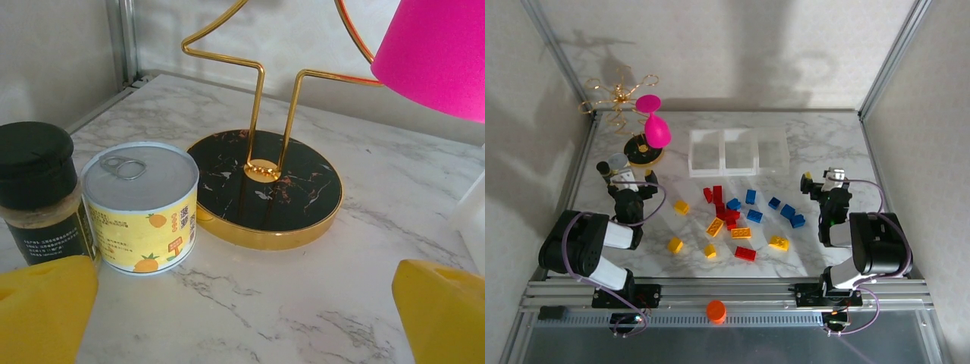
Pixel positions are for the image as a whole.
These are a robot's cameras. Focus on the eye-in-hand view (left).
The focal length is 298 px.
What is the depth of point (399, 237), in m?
0.265
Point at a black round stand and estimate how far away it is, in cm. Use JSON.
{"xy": [265, 178], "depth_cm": 27.4}
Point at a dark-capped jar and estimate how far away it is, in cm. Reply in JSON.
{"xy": [38, 190], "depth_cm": 13.4}
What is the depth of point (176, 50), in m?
0.480
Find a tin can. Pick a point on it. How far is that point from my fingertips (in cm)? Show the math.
Where the fingertips would meet: at (244, 273), depth ≈ 9.5 cm
Tin can: at (140, 205), depth ≈ 17.7 cm
Ahead = object depth − fingertip depth = 17.7 − 9.5 = 8.2 cm
Right of the fingertips ≈ -6.1 cm
Down from the fingertips ≈ -1.5 cm
Straight-line distance = √(ahead² + right² + down²) = √(8.2² + (-6.1)² + (-1.5)²) = 10.3 cm
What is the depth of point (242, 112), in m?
0.413
